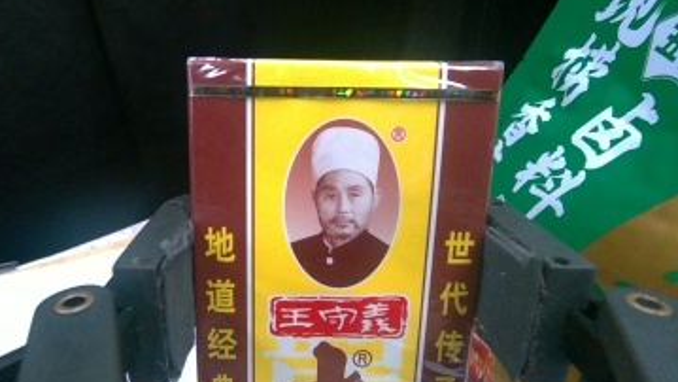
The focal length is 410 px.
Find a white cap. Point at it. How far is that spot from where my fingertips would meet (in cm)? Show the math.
Where the fingertips would meet: pixel (326, 220), depth ≈ 11.2 cm
White cap: pixel (346, 150), depth ≈ 8.1 cm
Forward = object depth − fingertip depth = 8.1 − 11.2 = -3.1 cm
Right of the fingertips ≈ 0.2 cm
Down from the fingertips ≈ -1.6 cm
Distance = √(forward² + right² + down²) = √((-3.1)² + 0.2² + (-1.6)²) = 3.5 cm
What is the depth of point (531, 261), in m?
0.07
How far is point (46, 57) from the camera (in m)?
0.92
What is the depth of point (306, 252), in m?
0.09
